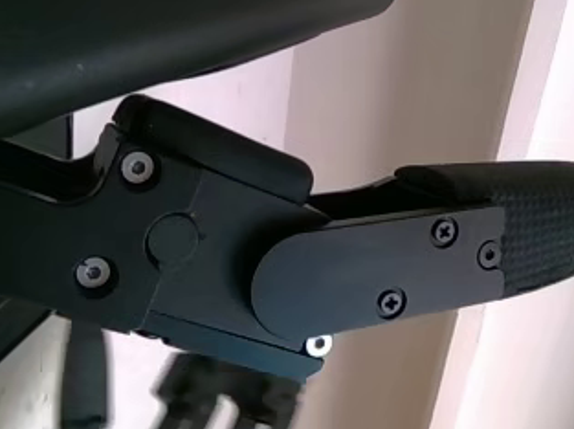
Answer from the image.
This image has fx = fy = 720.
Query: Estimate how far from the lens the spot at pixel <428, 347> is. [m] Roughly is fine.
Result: 0.68 meters
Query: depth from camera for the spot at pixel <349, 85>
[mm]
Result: 622 millimeters
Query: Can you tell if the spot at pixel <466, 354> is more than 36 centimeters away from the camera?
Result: yes
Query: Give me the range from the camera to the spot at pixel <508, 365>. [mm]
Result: 683 millimeters
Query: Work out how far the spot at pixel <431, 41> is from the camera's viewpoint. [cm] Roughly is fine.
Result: 58 centimeters
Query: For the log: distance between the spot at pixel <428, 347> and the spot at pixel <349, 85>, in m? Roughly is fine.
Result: 0.26 meters
